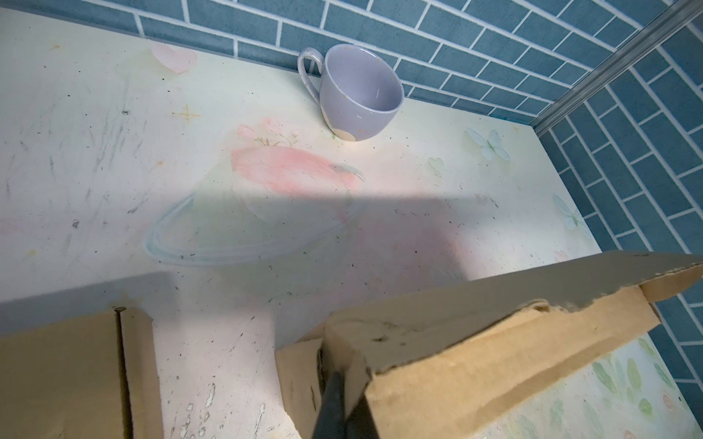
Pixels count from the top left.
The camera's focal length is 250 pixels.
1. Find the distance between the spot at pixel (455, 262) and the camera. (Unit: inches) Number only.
14.7
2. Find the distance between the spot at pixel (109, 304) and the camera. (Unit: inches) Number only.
8.4
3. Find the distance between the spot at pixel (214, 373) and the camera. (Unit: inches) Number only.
8.7
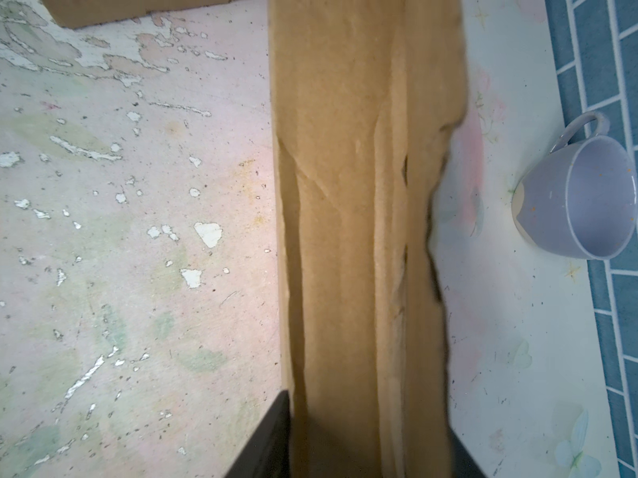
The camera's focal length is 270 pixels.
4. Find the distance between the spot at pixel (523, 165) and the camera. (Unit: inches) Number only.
12.6
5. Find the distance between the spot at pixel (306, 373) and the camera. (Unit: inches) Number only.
3.0
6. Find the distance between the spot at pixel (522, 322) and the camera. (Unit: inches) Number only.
12.4
